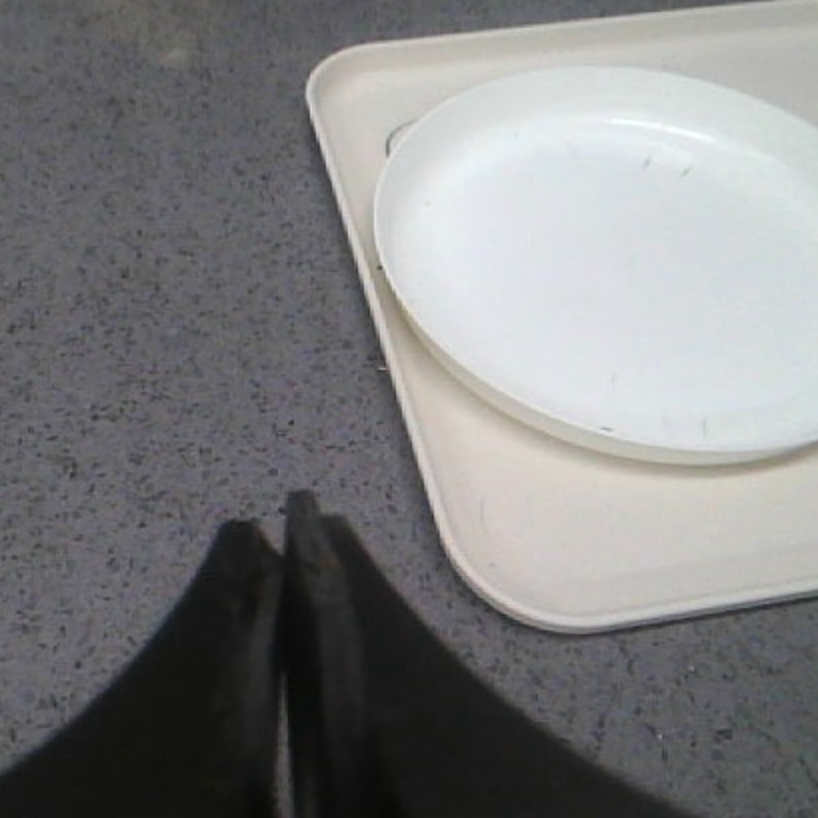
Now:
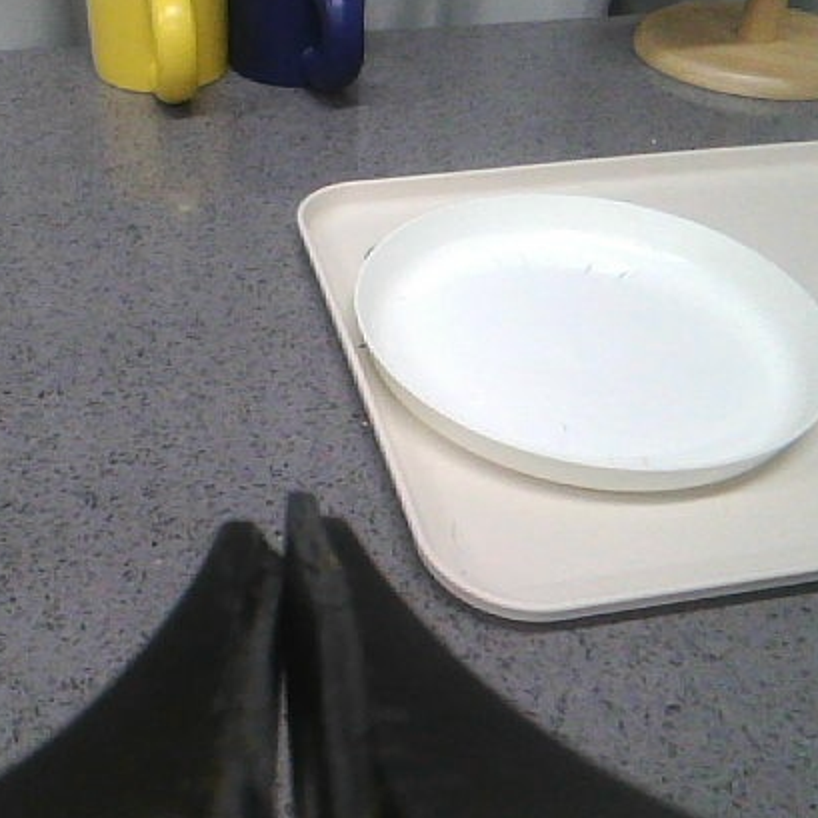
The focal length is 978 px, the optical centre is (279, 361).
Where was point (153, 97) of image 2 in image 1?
out of view
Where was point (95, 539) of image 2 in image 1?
[74, 517]
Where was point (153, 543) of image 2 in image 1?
[140, 523]
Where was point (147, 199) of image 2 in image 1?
[130, 61]
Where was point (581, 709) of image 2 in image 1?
[620, 734]
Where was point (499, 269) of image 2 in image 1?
[540, 160]
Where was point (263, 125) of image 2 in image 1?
out of view
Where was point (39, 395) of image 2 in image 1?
[8, 329]
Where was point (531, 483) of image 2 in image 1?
[570, 447]
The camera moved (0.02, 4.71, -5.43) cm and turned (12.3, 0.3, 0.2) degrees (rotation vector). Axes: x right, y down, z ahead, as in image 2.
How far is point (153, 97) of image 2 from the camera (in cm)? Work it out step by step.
Same point in image 1: out of view, so can't triangulate
Estimated depth ~ 60.7 cm
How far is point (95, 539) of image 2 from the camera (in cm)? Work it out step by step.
Same point in image 1: (74, 517)
Lens distortion: small
With the camera's turn undone = (74, 517) rotated by (-12.3, -0.3, -0.2) degrees = (57, 745)
Shift in y = 745 - 539 = 206 px
Pixels from centre = 745 - 361 = 384 px
Depth = (focal length * move down - pixels from centre * move ahead) / shift = (978 * 4.71 - 384 * (-5.43)) / 206 = (4606.38 - (-2085.12)) / 206 = 6691.5 / 206 = 32.5 cm
